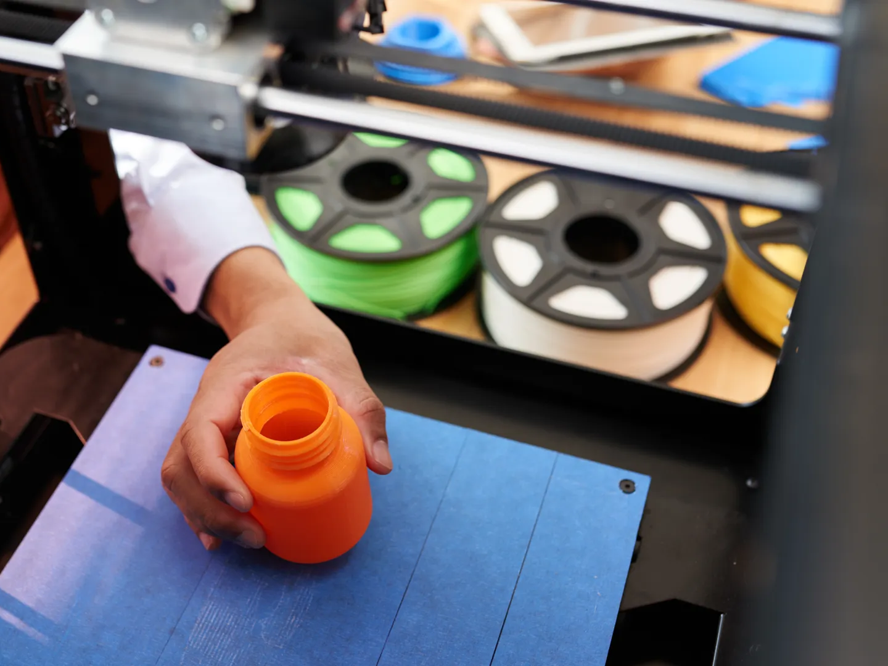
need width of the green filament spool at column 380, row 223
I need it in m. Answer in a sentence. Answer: To fit around the green filament spool at column 380, row 223, the fingers should spread 0.18 m.
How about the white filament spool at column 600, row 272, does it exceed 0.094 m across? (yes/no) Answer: yes
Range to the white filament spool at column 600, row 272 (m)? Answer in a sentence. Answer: Seen from the camera, the white filament spool at column 600, row 272 lies at a depth of 1.28 m.
